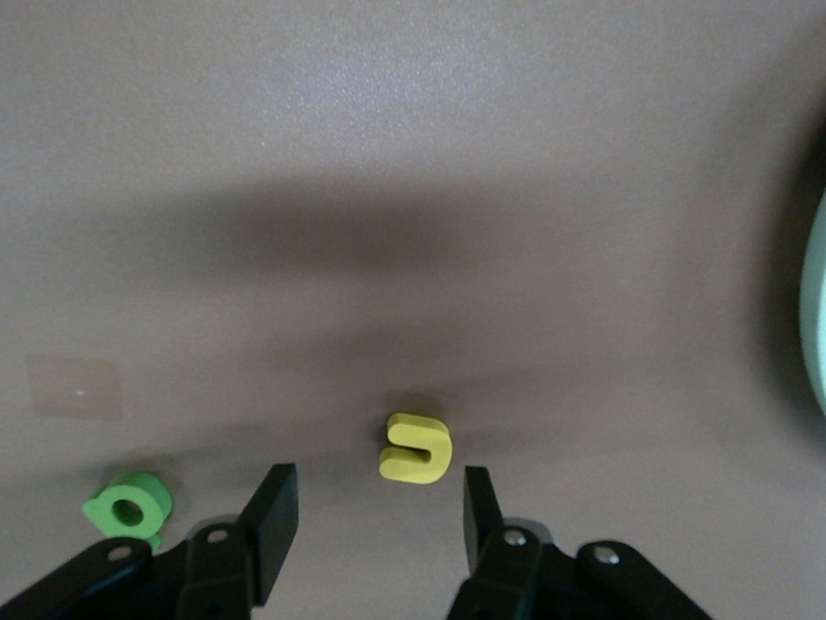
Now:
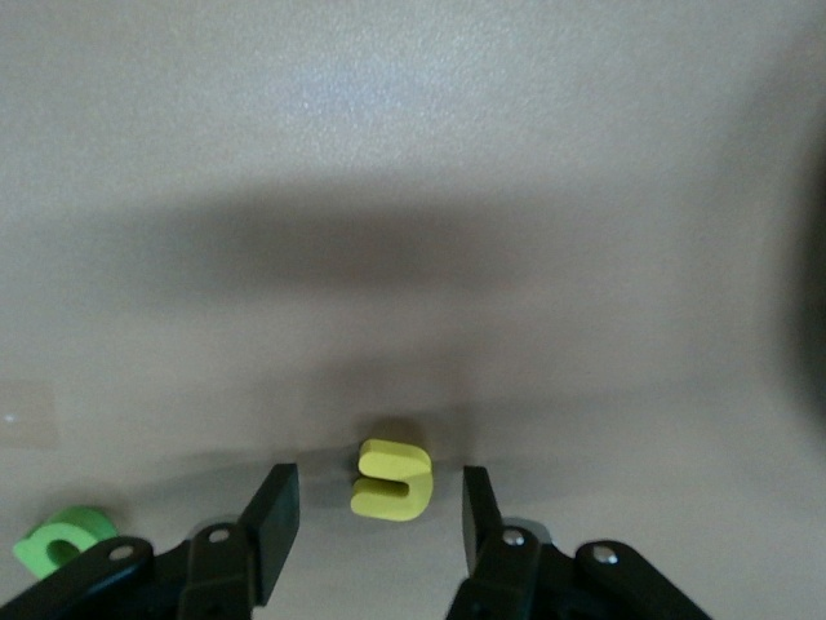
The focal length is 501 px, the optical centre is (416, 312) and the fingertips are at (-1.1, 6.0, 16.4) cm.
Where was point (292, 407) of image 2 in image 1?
[327, 384]
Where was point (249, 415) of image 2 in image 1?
[285, 390]
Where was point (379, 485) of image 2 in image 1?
[405, 452]
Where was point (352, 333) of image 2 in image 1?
[371, 314]
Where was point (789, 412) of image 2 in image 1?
[757, 392]
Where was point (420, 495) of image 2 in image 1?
[440, 460]
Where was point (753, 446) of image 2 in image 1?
[726, 420]
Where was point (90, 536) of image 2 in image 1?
[151, 497]
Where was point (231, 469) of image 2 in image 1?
[273, 439]
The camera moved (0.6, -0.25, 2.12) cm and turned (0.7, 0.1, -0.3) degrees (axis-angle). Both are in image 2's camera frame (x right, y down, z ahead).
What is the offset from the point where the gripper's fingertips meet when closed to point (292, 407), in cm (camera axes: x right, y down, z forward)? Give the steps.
In image 1: (327, 384)
Lens distortion: small
Without the rotation = (327, 384) rotated by (-0.7, -0.1, 0.3) degrees = (326, 390)
Parallax in x = 326 - 292 = 34 px
Pixels from centre = 326 - 416 = -90 px
Depth = (focal length · move right - pixels from centre · move ahead) / parallax = (501 · 0.6 - (-90) · 2.12) / 34 = (300.6 - (-190.8)) / 34 = 491.4 / 34 = 14.5 cm
Right of the camera = (x - centre x) · depth / focal length = (292 - 416) · 14.5 / 501 = -3.6 cm
Down from the camera = (y - centre y) · depth / focal length = (407 - 312) · 14.5 / 501 = 2.7 cm
Offset = (right, down, depth) - fingertips = (-3.6, 2.7, 14.5) - (-1.1, 6.0, 16.4) = (-2.5, -3.3, -1.9) cm
Is that point where the fingertips would close? no
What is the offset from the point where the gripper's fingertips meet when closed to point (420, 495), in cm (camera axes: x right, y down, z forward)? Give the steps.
In image 1: (440, 460)
Lens distortion: small
Without the rotation = (440, 460) rotated by (-0.7, -0.1, 0.3) degrees = (438, 467)
Parallax in y = 467 - 495 = -28 px
Pixels from centre = 467 - 312 = 155 px
Depth = (focal length · move down - pixels from centre · move ahead) / parallax = (501 · (-0.25) - 155 · 2.12) / (-28) = (-125.25 - 328.6) / (-28) = -453.85 / (-28) = 16.2 cm
Right of the camera = (x - centre x) · depth / focal length = (420 - 416) · 16.2 / 501 = 0.1 cm
Down from the camera = (y - centre y) · depth / focal length = (495 - 312) · 16.2 / 501 = 5.9 cm
Offset = (right, down, depth) - fingertips = (0.1, 5.9, 16.2) - (-1.1, 6.0, 16.4) = (1.2, -0.1, -0.2) cm
Is that point where the fingertips would close? yes
